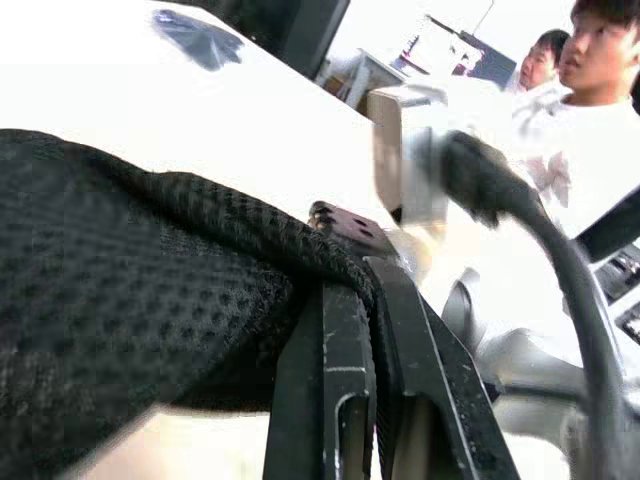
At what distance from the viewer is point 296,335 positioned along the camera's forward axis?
0.219ft

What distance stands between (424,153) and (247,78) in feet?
1.667

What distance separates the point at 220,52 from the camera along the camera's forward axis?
530 mm

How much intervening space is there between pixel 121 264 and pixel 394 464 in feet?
0.195

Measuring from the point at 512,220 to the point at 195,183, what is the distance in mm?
77

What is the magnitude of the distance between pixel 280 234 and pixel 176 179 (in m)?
0.030

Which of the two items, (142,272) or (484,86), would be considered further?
(484,86)

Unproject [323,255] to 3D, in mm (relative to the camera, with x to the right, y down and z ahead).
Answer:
(1, 3, 78)

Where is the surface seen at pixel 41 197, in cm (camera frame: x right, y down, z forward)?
(-5.7, -0.9, 8.0)

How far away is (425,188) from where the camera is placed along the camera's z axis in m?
0.123

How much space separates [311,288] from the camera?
79 millimetres

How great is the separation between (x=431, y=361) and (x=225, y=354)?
3.5 cm

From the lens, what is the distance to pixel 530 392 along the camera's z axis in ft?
0.486

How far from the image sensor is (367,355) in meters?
0.062

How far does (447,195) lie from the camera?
125 millimetres

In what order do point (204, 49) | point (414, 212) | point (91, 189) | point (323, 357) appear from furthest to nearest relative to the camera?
point (204, 49) > point (414, 212) > point (91, 189) > point (323, 357)

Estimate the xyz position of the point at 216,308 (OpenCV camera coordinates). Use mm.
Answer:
(-19, 12, 72)

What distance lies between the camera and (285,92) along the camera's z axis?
59.7 centimetres

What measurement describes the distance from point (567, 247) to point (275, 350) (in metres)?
0.067

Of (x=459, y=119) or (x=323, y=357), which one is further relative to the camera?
(x=459, y=119)

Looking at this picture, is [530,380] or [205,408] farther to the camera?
[530,380]

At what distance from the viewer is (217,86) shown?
49.4 centimetres

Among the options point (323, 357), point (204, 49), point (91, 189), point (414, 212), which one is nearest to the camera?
point (323, 357)
